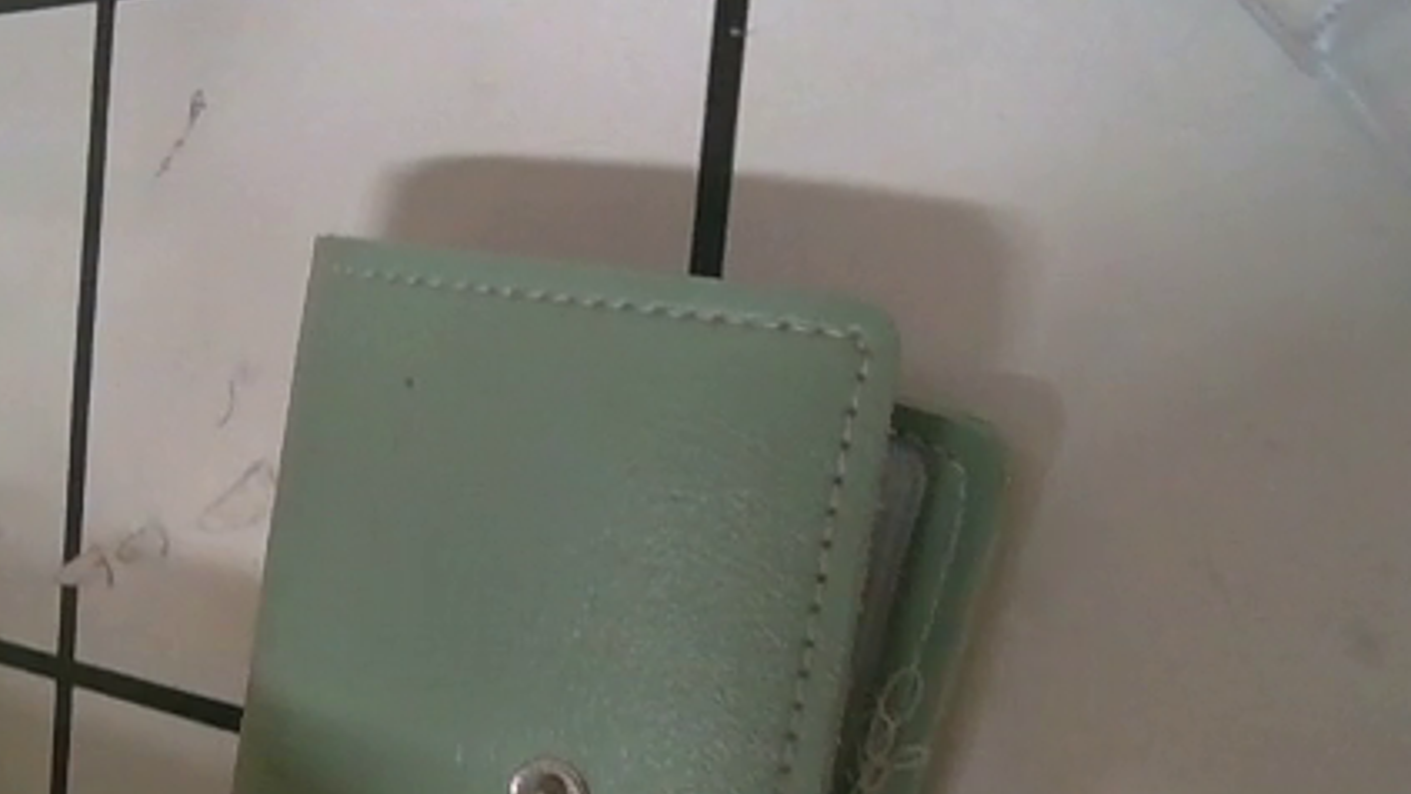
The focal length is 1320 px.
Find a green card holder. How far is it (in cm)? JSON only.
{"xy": [622, 568], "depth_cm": 11.9}
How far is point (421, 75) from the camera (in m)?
0.159
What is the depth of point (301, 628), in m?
0.147
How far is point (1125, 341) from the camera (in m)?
0.118
